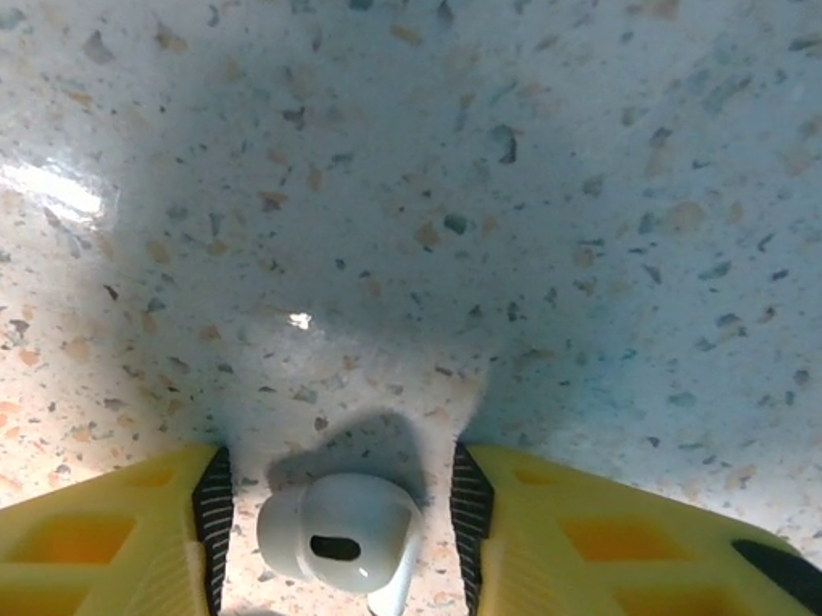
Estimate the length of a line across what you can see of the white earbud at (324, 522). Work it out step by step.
Actual span ≈ 2.3 cm
Edges: (271, 498), (415, 564)
Span in pixels = √((415 - 271)² + (564 - 498)²) = 158 px
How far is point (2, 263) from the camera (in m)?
0.076
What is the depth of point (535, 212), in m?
0.071
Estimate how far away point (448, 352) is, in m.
0.081
